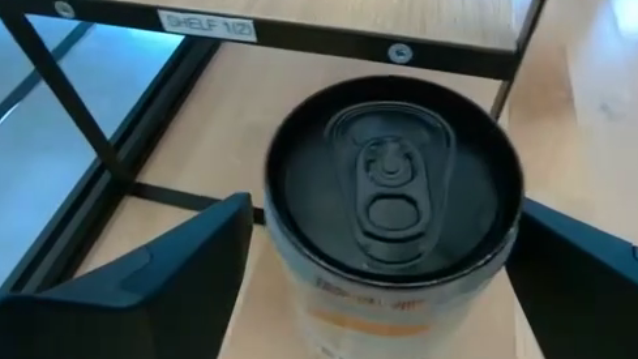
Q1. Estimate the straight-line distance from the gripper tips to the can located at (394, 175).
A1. 1.1 in.

